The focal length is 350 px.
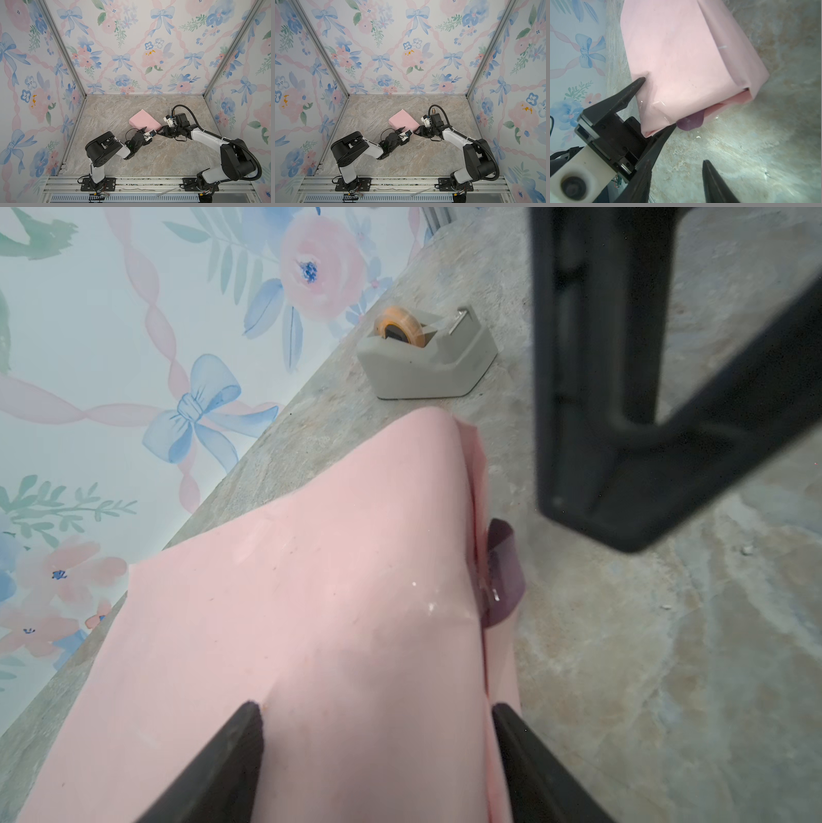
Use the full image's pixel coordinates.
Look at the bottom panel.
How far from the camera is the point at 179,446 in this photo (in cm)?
43.1

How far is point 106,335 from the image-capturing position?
0.365 meters

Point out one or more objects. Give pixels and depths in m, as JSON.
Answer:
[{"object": "floral wall", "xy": [54, 366], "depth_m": 0.340}, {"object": "grey tape dispenser", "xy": [427, 358], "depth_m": 0.278}]

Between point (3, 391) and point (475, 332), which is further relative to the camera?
point (3, 391)

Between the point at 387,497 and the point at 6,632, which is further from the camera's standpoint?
the point at 6,632

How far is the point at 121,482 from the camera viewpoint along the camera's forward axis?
396mm

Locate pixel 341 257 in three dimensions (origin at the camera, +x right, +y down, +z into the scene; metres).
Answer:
(-0.110, -0.369, 0.529)

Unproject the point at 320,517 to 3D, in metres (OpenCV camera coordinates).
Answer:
(-0.036, 0.001, 0.133)

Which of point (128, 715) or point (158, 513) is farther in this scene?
point (158, 513)

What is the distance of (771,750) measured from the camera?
0.352 feet

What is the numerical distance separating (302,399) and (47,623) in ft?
1.315

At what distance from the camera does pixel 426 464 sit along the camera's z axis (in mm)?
114

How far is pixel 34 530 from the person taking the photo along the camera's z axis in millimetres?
350

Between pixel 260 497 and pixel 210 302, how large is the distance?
0.267 metres

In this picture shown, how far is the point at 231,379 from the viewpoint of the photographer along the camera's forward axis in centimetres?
45.9

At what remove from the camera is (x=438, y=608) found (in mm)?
85

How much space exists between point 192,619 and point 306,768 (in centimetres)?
9.9

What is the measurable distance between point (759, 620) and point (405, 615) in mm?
123
